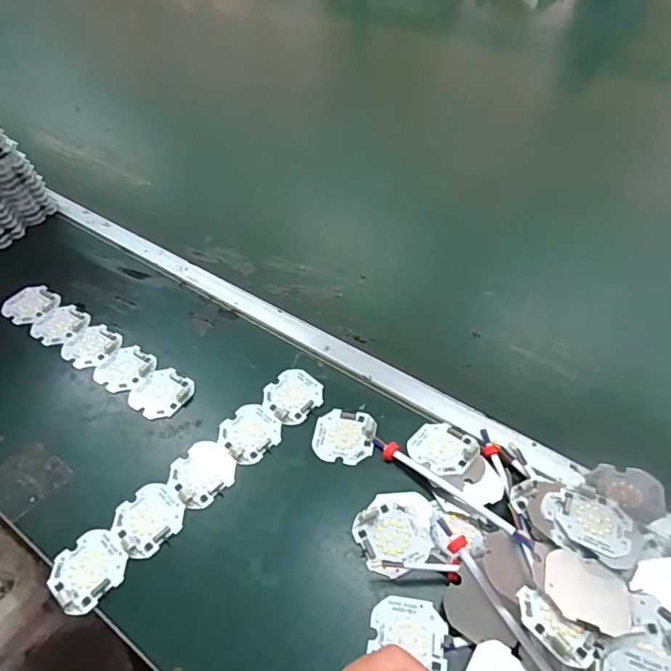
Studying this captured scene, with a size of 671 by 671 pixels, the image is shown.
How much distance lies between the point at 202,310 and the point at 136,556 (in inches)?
9.29

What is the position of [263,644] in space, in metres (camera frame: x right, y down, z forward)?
(-0.045, 0.193, 0.324)

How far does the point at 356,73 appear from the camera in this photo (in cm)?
186.4

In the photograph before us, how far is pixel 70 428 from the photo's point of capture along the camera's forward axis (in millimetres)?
427

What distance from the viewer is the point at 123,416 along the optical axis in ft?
1.42

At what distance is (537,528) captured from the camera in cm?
34.3

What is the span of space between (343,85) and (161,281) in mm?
1620

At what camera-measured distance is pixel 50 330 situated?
1.646 ft

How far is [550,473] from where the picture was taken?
382mm

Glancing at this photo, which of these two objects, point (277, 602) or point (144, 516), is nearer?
point (277, 602)

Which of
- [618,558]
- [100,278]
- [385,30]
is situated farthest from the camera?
[385,30]

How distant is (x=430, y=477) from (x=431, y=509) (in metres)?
0.02

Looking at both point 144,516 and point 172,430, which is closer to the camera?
point 144,516

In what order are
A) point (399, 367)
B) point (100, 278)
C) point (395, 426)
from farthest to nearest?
point (100, 278) > point (399, 367) > point (395, 426)

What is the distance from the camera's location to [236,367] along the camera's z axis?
46.2cm

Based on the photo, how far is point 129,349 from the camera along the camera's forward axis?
1.581 feet

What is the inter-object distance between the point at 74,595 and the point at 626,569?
355mm

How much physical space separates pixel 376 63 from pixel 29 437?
179.2cm

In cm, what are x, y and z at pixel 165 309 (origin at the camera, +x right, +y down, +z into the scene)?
(-16.9, -2.6, 51.7)

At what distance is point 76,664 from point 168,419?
17.36 inches

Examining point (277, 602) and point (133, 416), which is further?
point (133, 416)

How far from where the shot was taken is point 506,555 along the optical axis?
327 mm

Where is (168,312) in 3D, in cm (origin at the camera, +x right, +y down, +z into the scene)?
(-16.6, -2.3, 51.5)
